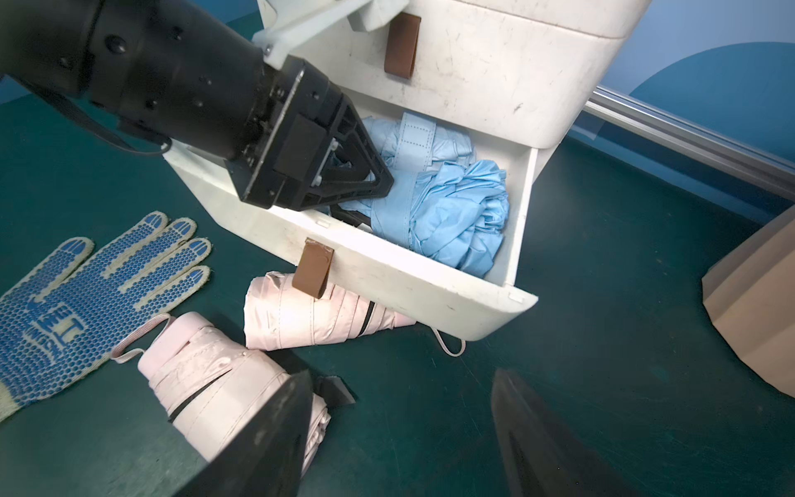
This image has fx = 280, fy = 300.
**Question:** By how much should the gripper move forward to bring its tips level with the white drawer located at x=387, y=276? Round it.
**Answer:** approximately 9 centimetres

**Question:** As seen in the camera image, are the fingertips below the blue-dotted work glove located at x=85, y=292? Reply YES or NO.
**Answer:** YES

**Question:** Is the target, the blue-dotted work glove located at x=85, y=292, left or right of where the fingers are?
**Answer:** left

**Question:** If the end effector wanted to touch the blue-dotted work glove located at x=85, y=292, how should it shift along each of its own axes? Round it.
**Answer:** 32 centimetres to the left / 8 centimetres down / 16 centimetres forward

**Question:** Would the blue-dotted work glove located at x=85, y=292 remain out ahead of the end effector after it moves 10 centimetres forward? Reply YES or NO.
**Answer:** YES

